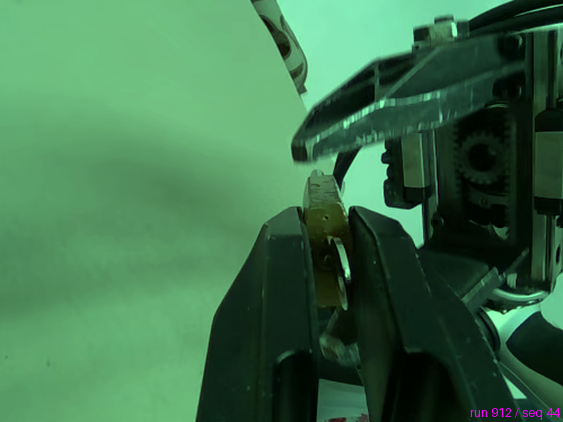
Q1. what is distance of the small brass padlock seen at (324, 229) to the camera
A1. 9.5 cm.

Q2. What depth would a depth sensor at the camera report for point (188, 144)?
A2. 35.0 cm.

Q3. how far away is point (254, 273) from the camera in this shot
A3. 7.6 cm.

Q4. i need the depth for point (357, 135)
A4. 10.3 cm.

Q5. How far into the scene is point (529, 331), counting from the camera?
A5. 33.3 cm.

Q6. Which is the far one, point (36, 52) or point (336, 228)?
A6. Point (36, 52).

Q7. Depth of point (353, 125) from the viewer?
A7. 10.1 cm.

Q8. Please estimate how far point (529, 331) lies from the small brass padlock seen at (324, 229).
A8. 31.0 cm.

